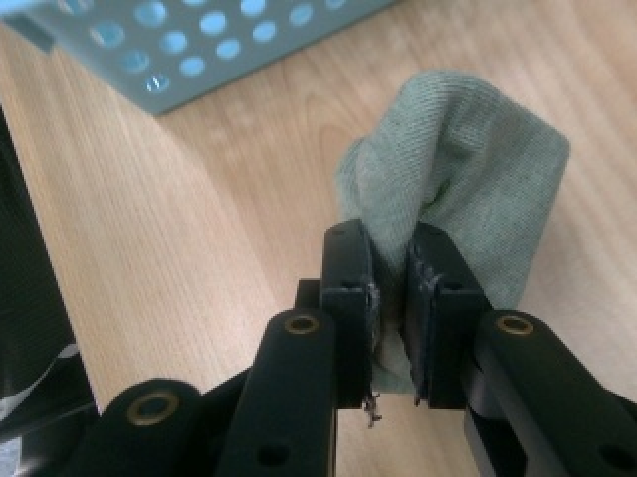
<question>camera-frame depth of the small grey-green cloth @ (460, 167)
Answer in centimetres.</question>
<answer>10.4 cm</answer>
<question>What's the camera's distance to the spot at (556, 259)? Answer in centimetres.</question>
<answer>15.6 cm</answer>
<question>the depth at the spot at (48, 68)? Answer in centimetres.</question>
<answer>19.7 cm</answer>
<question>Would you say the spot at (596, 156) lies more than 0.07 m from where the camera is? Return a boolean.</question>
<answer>True</answer>
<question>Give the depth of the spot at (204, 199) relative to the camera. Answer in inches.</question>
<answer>7.0 in</answer>
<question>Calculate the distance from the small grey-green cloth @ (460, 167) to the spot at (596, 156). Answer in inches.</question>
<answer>3.6 in</answer>
